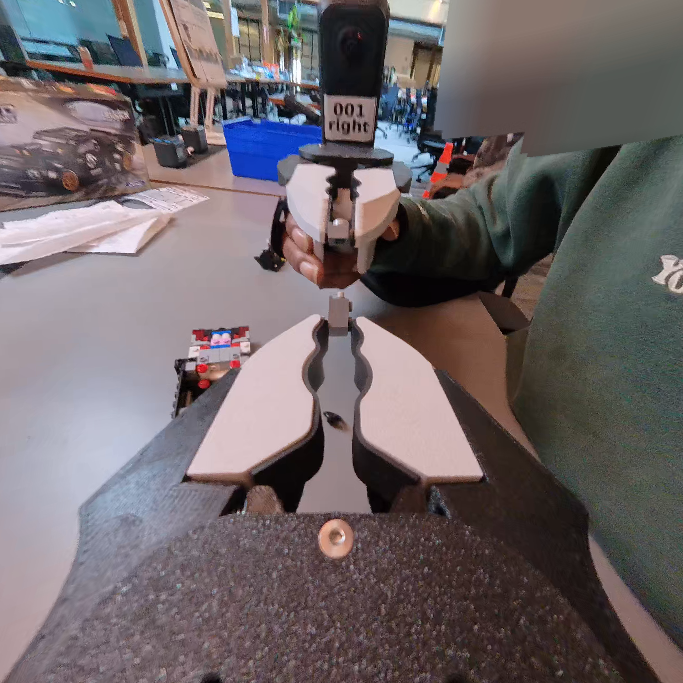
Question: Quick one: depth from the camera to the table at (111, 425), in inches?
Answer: About 8 inches.

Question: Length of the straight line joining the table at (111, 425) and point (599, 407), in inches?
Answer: The distance is about 13 inches.

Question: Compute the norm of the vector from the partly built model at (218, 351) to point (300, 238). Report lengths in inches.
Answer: Somewhere around 5 inches.

